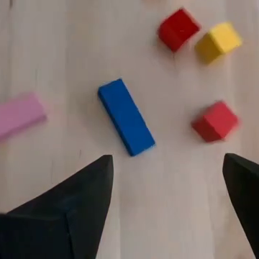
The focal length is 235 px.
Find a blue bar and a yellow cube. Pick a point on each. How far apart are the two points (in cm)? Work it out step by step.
Blue bar: pixel (124, 117), depth ≈ 21.7 cm
Yellow cube: pixel (219, 41), depth ≈ 24.5 cm
Difference across the image ≈ 12.7 cm
Depth difference = 24.5 - 21.7 = 2.8 cm
Total distance = sqrt(difference across the image^2 + depth difference^2) = sqrt(12.7^2 + 2.8^2) = 13.0 cm
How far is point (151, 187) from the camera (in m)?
0.23
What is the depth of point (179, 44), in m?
0.24
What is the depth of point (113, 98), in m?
0.22
